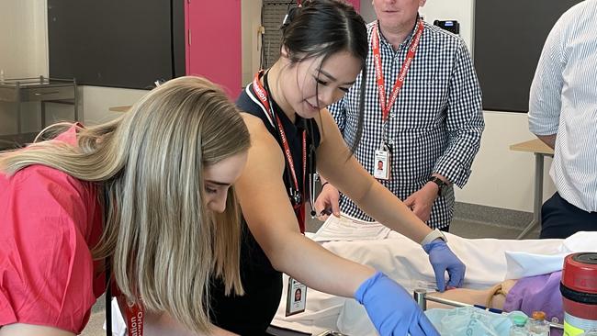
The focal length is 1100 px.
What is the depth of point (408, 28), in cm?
338.1
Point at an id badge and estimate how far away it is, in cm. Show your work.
Pixel: (296, 297)
Opposite edges: (293, 314), (297, 281)
Size in the image = √((297 - 293)² + (314 - 281)²) = 33 px
Physical size ≈ 8.2 cm
Distance = focal length × physical size / size in the image = 1100 × 8.2 / 33 = 273.3 cm
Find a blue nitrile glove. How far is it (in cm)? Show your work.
Pixel: (444, 264)
Opposite edges: (432, 241), (457, 286)
Size in the image = √((457 - 432)² + (286 - 241)²) = 51 px
Physical size ≈ 13.2 cm
Distance = focal length × physical size / size in the image = 1100 × 13.2 / 51 = 284.7 cm
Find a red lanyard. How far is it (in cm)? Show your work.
Pixel: (286, 145)
Opposite edges: (260, 72), (304, 229)
Size in the image = √((304 - 260)² + (229 - 72)²) = 163 px
Physical size ≈ 38.1 cm
Distance = focal length × physical size / size in the image = 1100 × 38.1 / 163 = 257.1 cm
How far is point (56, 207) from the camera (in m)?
2.00
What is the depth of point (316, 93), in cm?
249.6
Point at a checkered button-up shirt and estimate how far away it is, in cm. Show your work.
Pixel: (419, 117)
Opposite edges: (428, 224), (432, 26)
Size in the image = √((432 - 428)² + (224 - 26)²) = 198 px
Physical size ≈ 61.0 cm
Distance = focal length × physical size / size in the image = 1100 × 61.0 / 198 = 338.9 cm
